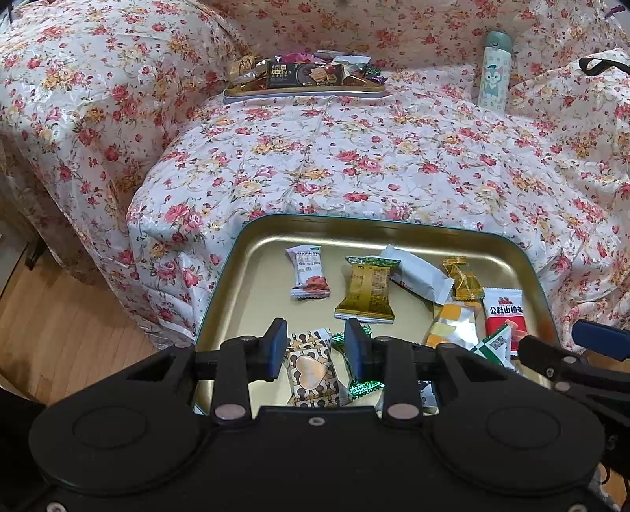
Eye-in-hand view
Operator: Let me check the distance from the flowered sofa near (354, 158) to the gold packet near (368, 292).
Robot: Best guess: 0.202 meters.
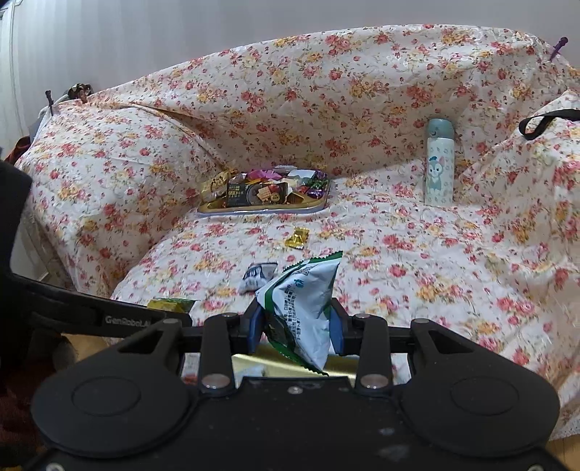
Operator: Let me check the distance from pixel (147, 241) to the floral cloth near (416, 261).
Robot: Best guess: 0.573 meters.
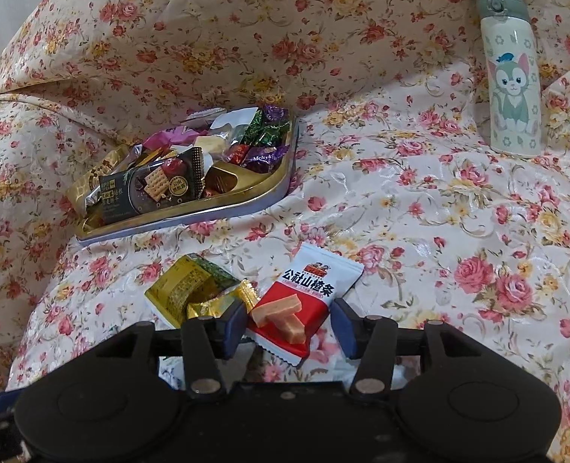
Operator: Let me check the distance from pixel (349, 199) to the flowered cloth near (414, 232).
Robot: Best guess: 0.063 meters.
